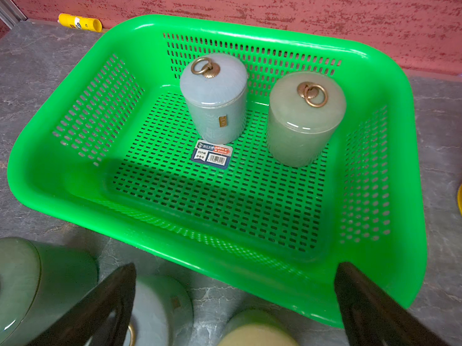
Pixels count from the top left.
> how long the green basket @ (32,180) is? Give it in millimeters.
Around 376 millimeters.
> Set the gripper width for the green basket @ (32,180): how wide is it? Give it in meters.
Around 0.264 meters.
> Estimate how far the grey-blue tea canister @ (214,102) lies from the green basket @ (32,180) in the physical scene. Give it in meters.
Around 0.189 meters.
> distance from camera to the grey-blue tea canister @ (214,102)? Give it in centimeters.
Around 23.1 centimeters.
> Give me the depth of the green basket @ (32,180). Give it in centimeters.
Around 19.9 centimeters.
